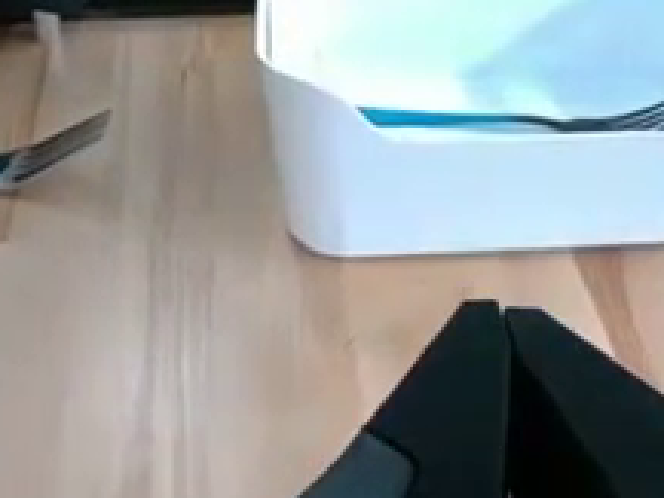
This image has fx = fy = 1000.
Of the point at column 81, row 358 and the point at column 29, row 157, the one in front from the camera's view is the point at column 81, row 358.
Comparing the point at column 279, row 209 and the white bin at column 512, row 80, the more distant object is the white bin at column 512, row 80.
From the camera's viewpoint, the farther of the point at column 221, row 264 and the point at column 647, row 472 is the point at column 221, row 264.
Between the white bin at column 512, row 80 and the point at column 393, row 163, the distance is 14.4 cm.
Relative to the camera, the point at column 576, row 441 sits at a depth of 7.4 cm.
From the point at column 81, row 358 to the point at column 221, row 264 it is 6.2 cm.
